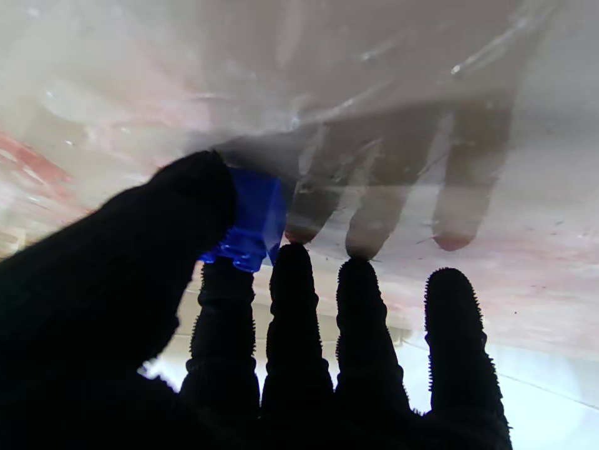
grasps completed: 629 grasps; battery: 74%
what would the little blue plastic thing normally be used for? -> it looks like a toy building brick, which is normally used for snapping together with others to build things.
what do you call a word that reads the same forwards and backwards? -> a palindrome
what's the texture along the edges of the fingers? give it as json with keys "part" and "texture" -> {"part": "fingers", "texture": "small bumpy ridges"}
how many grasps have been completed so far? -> 629 grasps
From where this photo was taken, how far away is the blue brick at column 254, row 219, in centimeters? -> Depth: 11.0 cm.
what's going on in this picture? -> a black robotic-looking hand with ridged fingers is holding a small blue plastic piece next to a pale, shiny surface.
